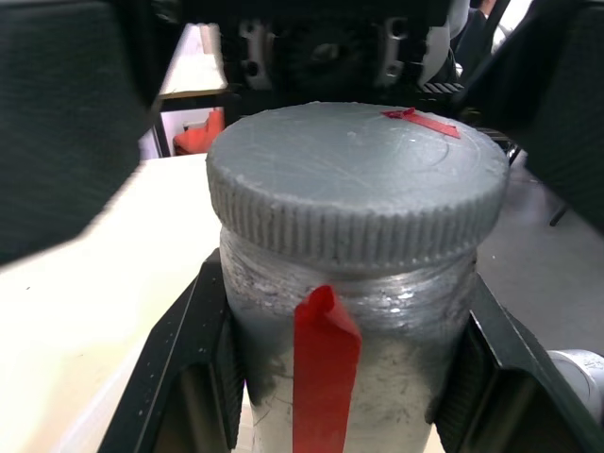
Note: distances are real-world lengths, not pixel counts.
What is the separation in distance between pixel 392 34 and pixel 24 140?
0.252 feet

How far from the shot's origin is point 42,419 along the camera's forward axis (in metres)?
0.25

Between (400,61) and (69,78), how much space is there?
0.234 ft

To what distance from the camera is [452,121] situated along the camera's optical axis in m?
0.07

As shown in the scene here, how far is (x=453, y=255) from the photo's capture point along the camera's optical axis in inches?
2.14

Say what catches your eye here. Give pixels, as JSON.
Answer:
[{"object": "jar", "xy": [354, 349]}, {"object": "lid", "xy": [354, 185]}]

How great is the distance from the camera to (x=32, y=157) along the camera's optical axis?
0.06 m

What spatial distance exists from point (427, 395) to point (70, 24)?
0.292 feet

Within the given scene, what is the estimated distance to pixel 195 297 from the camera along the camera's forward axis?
69 mm

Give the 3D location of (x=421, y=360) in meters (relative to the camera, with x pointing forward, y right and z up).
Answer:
(0.060, 0.020, -0.022)

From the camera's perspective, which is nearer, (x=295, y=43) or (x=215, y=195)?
(x=215, y=195)

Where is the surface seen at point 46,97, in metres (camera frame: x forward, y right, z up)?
(0.064, -0.044, 0.022)

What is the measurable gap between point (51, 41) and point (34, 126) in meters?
0.01

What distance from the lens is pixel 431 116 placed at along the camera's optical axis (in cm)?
7.3

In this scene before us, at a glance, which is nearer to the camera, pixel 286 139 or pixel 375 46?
pixel 286 139

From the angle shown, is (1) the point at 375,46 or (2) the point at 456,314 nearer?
(2) the point at 456,314

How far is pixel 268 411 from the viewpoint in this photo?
2.81 inches

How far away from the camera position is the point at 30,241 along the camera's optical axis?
0.06m
